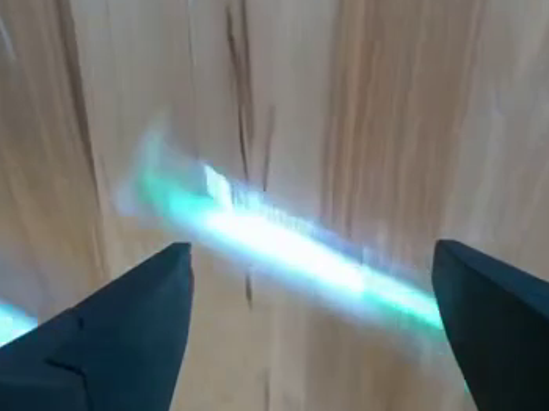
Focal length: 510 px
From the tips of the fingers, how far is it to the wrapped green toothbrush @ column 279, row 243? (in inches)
approx. 0.6 in
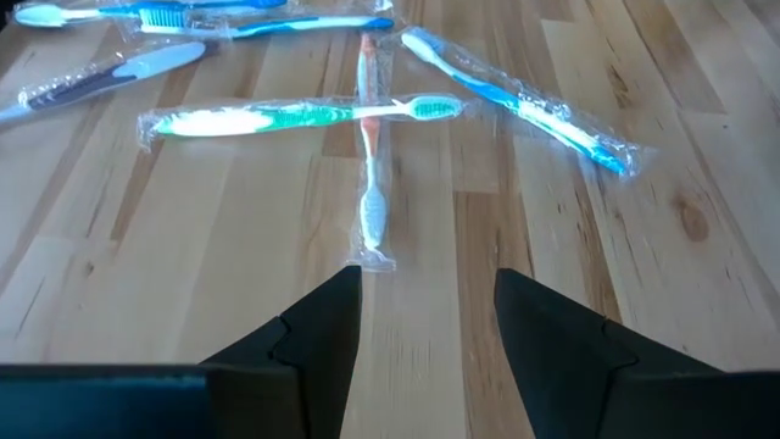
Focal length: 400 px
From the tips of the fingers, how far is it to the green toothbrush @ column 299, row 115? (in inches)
approx. 6.7 in
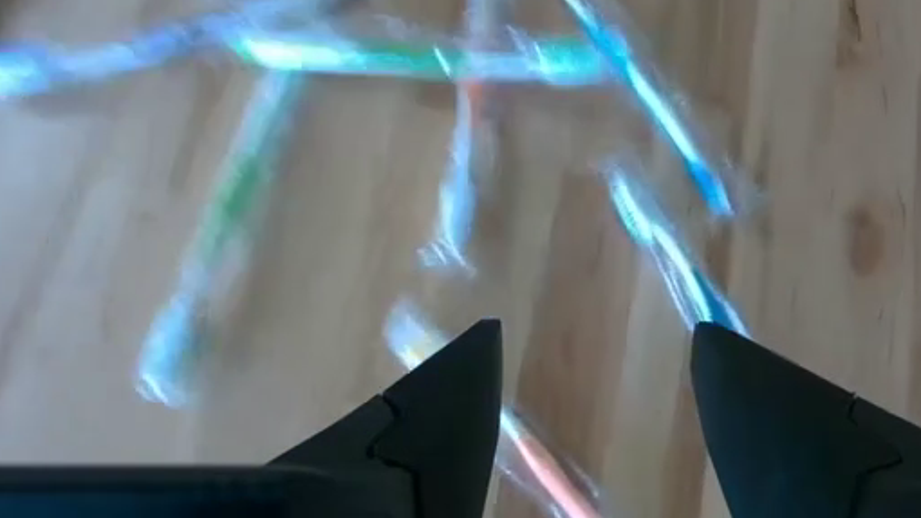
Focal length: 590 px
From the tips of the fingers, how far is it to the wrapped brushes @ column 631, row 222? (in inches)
approx. 7.2 in
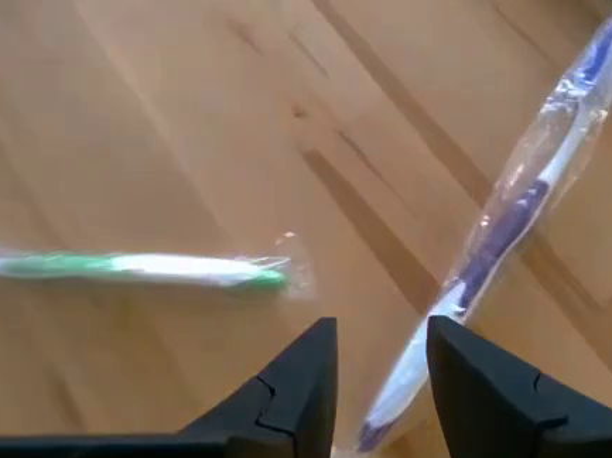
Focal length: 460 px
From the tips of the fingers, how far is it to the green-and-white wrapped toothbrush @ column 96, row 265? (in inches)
approx. 5.7 in
